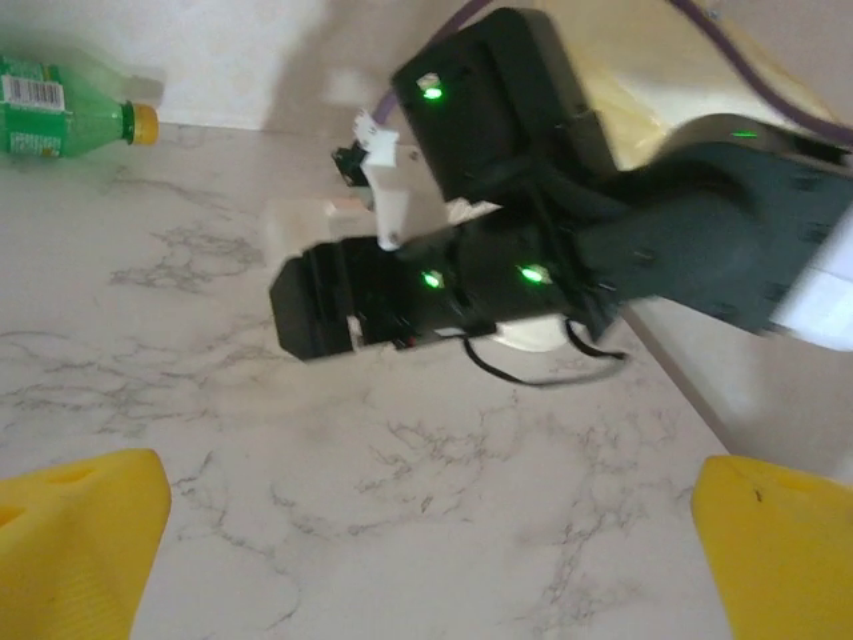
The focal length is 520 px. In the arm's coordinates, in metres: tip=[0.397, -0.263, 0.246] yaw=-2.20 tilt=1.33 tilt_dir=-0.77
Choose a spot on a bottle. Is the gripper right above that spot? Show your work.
Bottle: at (55, 116)
Spot straight below the gripper: below the picture
Gap right in the picture ≈ -0.189 m
Gap up in the picture ≈ 0.285 m
Picture right, in the arm's axes = (cos(yaw), sin(yaw)) = (cos(-2.20), sin(-2.20)) = (-0.589, -0.808)
Picture up, in the arm's axes = (-sin(yaw), cos(yaw)) = (0.808, -0.589)
Move = gap right × picture right + gap up × picture up = -0.189 × (-0.589, -0.808) + 0.285 × (0.808, -0.589) = (0.342, -0.015) m
Goal = tip + move = (0.397, -0.263) + (0.342, -0.015) = (0.739, -0.278) m
Length of the move = √(0.342² + (-0.015)²) = 0.342 m
Lined up (within 0.02 m)? 0.342 ≥ 0.02, so no
